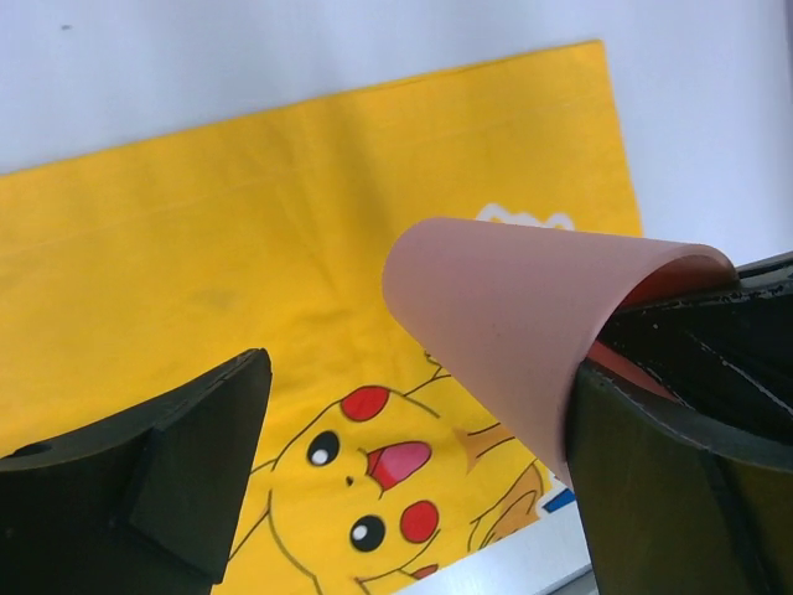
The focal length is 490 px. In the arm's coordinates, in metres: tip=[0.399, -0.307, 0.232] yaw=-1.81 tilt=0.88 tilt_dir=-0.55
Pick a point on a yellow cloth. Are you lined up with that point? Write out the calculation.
Yellow cloth: at (161, 257)
Spot straight below the gripper: (307, 314)
Offset right in the picture ≈ -0.095 m
Offset up in the picture ≈ 0.040 m
Picture right, in the arm's axes = (cos(yaw), sin(yaw)) = (cos(-1.81), sin(-1.81)) = (-0.237, -0.972)
Picture up, in the arm's axes = (-sin(yaw), cos(yaw)) = (0.972, -0.237)
Move = offset right · picture right + offset up · picture up = -0.095 · (-0.237, -0.972) + 0.040 · (0.972, -0.237) = (0.061, 0.083) m
New position = tip + move = (0.399, -0.307) + (0.061, 0.083) = (0.460, -0.224) m
Distance to move = √(0.061² + 0.083²) = 0.103 m
Lined up (within 0.02 m)? 0.103 ≥ 0.02, so no
